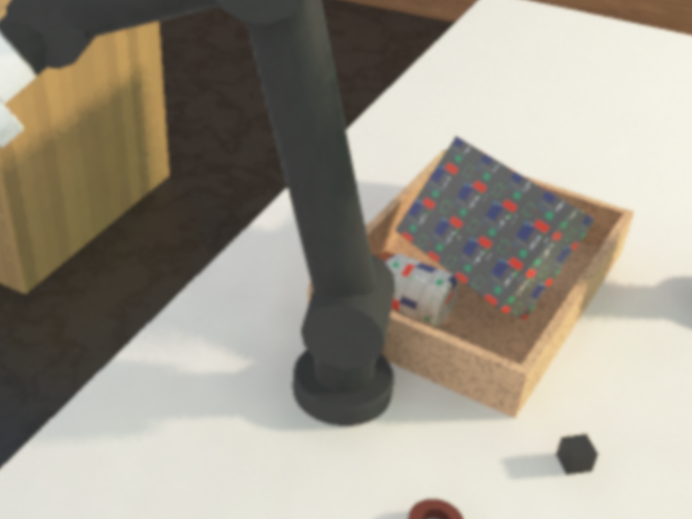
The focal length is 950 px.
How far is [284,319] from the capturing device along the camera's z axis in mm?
1287

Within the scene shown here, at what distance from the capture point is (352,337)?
1059 millimetres

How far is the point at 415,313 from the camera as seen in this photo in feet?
4.147

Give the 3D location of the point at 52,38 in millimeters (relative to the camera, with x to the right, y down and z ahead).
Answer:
(-325, -245, 1030)

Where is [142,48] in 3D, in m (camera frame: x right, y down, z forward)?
(-0.608, -0.630, 2.802)

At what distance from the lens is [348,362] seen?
1.084 metres

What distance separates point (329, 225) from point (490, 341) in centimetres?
38.1

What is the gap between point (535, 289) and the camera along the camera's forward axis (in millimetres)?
1236

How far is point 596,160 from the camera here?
5.435 feet

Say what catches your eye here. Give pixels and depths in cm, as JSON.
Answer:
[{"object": "block", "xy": [576, 455], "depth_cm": 109.1}, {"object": "box", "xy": [494, 227], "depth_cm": 124.9}]

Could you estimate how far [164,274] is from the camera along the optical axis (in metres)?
2.764

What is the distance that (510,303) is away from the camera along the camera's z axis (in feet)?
3.990
